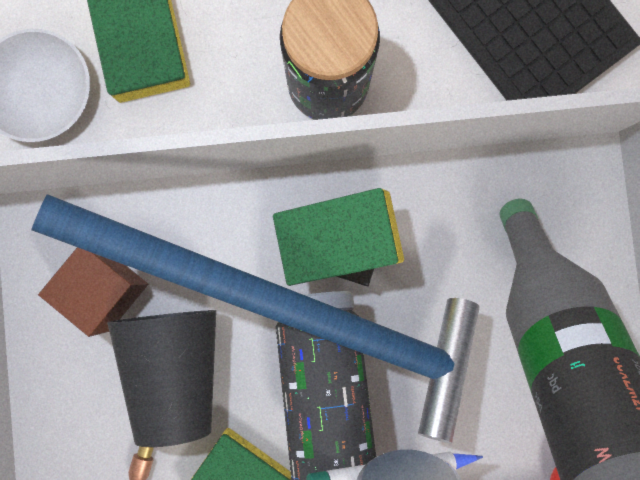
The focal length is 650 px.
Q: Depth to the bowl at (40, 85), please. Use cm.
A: 60 cm
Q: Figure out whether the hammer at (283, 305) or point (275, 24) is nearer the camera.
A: the hammer at (283, 305)
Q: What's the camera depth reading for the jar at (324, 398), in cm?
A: 48 cm
